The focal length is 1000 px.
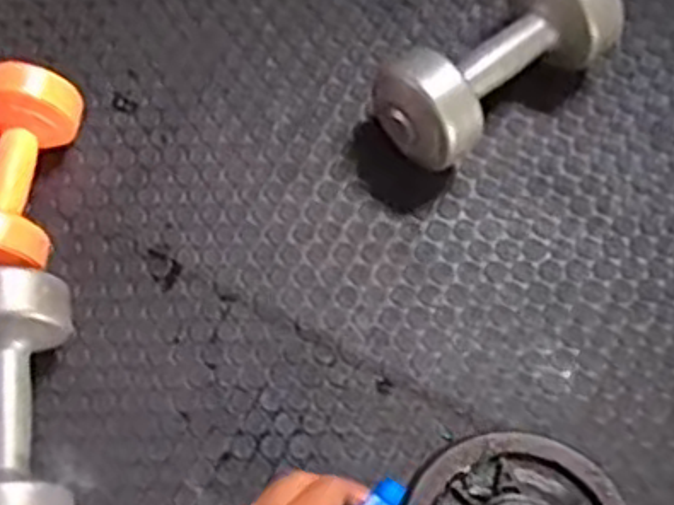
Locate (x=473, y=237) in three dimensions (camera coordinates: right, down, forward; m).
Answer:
(0.110, -0.011, 0.847)

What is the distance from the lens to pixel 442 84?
807 millimetres

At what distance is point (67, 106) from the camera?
2.604 feet

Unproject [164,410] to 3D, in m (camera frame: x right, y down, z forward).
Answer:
(-0.135, 0.123, 0.762)

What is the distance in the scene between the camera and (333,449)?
30.54 inches

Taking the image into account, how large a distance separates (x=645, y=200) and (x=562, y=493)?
0.366m

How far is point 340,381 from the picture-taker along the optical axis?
792 millimetres

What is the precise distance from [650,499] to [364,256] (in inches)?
11.29

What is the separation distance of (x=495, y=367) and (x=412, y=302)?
0.083 meters

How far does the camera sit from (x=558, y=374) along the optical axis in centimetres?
81.0

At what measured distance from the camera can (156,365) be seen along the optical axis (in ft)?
2.551

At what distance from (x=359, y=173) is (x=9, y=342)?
0.326 m

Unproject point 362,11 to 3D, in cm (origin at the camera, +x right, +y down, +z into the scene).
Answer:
(1.9, -21.5, 91.9)

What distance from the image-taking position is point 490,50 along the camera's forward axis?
84.6cm

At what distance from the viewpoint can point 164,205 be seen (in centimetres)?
83.4

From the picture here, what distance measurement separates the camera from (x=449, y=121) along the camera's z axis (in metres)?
0.805

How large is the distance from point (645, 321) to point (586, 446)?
0.118 meters
